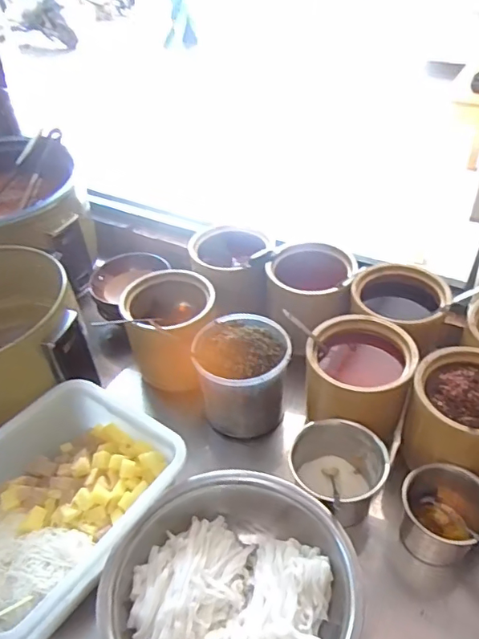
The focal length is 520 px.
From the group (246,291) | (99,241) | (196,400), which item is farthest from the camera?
(99,241)

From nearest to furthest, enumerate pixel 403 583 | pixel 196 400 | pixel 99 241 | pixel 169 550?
1. pixel 169 550
2. pixel 403 583
3. pixel 196 400
4. pixel 99 241

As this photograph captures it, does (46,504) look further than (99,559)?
Yes

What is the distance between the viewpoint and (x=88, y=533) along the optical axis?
2.269 ft

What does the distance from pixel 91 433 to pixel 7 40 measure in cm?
114.2

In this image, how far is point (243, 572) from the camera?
66.3 centimetres

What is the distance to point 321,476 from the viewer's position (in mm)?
776

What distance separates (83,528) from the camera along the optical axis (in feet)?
2.282

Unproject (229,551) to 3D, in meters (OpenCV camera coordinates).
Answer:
(-0.014, 0.318, 0.678)

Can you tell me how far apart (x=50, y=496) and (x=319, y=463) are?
0.410 metres

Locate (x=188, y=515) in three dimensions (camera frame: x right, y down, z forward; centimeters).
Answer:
(-7.1, 27.0, 68.5)

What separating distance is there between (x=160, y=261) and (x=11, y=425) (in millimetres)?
483

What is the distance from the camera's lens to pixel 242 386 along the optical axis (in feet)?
2.527

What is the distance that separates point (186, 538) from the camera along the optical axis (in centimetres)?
67.7

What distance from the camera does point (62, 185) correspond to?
1.144 metres

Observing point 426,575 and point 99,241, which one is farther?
point 99,241

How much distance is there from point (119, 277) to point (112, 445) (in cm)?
42.0

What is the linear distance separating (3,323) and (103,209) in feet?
1.448

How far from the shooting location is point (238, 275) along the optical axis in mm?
1039

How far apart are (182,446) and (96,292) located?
19.39 inches

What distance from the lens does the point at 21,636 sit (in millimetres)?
541

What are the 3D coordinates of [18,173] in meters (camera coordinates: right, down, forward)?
(-0.507, -0.329, 1.231)

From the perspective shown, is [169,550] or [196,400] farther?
[196,400]
